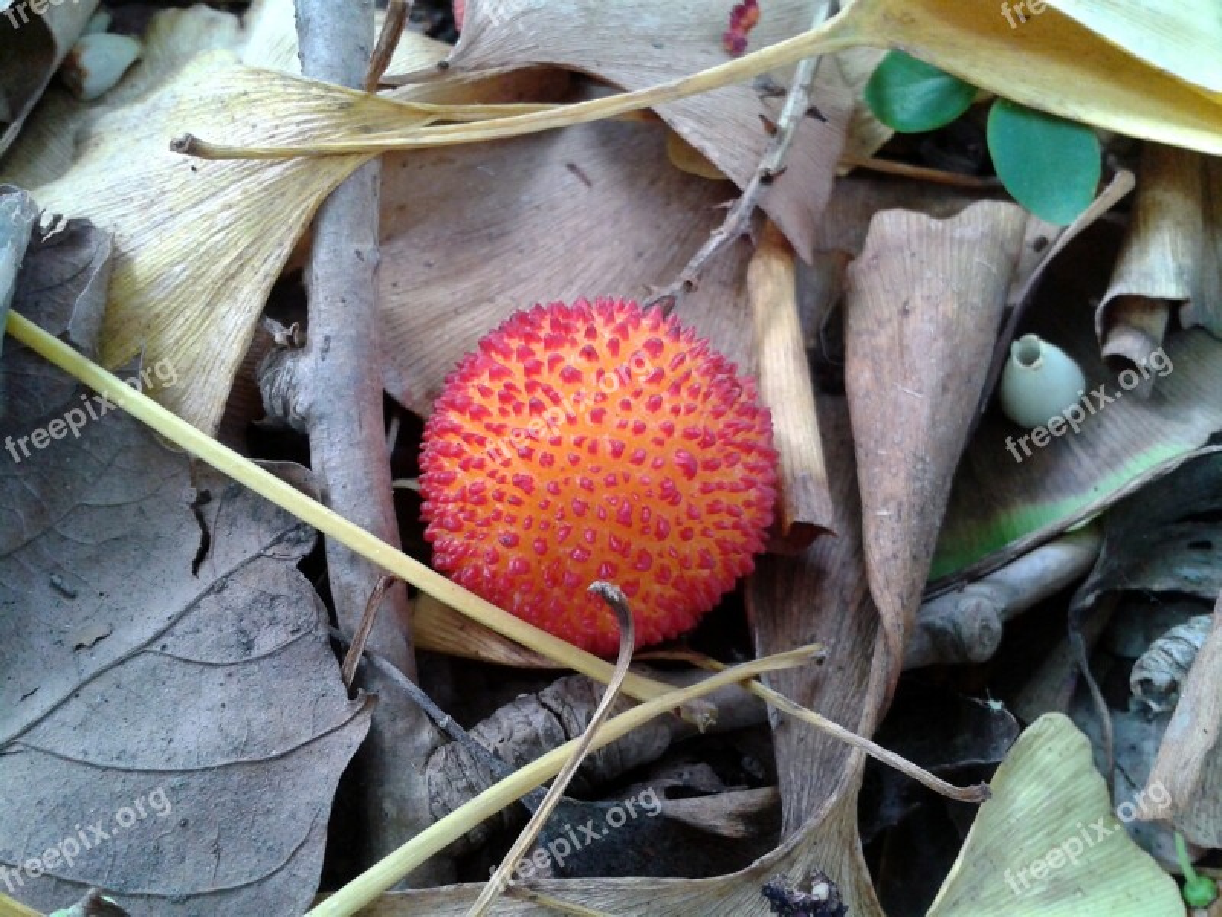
> What's the minimum gripper opening that fits around the brown dried leaf at pixel (918, 376)?
Around 0.4 inches.
> Check the length of the curved dry stem at pixel (549, 118).
Around 1.7 inches.
> The red spiky fruit width?
Around 0.8 inches.
> Depth reading at the brown dried leaf at pixel (918, 376)?
Around 4.2 inches.
